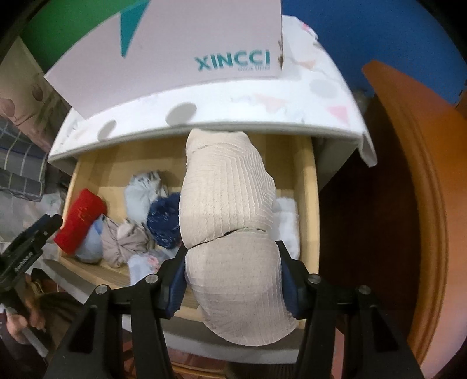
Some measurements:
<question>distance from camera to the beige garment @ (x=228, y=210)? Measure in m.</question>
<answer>It's about 0.094 meters away.</answer>
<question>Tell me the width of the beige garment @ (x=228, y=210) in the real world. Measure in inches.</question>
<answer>Something like 1.9 inches.</answer>
